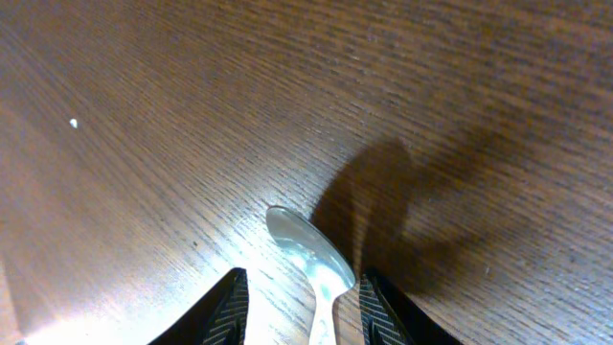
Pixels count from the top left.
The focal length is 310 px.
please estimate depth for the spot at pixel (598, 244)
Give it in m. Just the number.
0.07
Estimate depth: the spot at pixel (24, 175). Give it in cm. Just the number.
26
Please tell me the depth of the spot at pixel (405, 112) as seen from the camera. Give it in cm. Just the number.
8
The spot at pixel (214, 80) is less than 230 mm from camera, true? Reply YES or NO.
YES
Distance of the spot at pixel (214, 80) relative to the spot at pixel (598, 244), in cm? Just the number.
12
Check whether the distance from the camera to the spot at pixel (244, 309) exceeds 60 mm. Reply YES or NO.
YES
